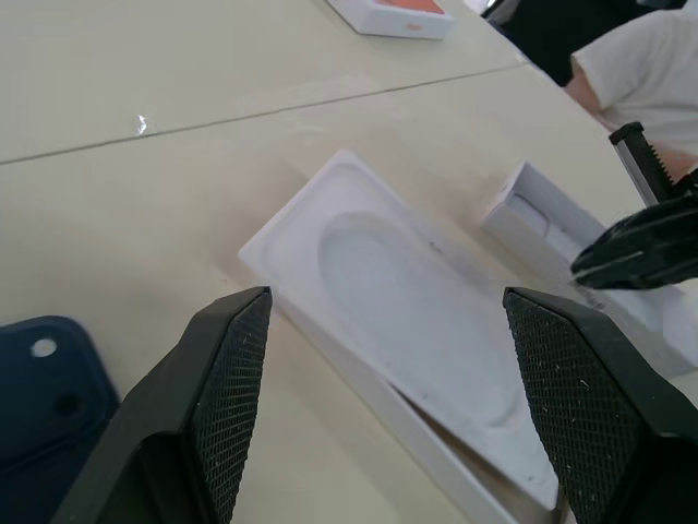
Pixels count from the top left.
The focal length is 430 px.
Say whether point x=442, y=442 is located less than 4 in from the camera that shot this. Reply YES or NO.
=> NO
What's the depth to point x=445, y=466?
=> 7.1 in
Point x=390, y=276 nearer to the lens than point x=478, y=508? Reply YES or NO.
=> NO
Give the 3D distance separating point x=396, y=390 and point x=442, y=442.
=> 1.2 in
